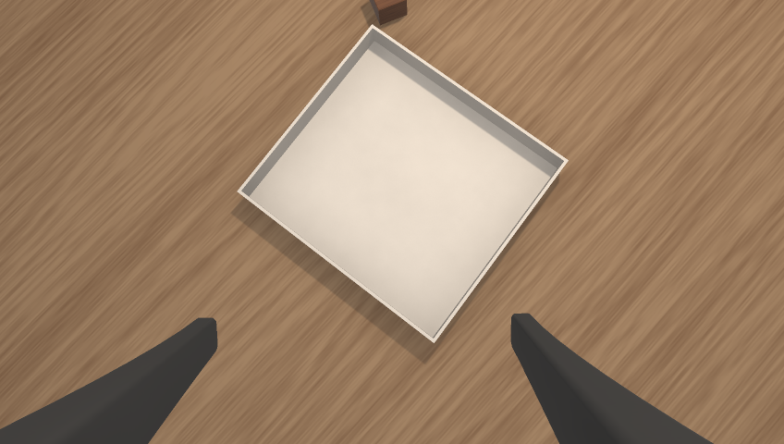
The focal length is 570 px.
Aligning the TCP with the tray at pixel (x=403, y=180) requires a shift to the right.
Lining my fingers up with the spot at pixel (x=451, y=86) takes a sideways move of 55mm right.
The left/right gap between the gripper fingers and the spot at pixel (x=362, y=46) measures 19mm left.
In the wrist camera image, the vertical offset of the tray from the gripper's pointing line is 20mm up.
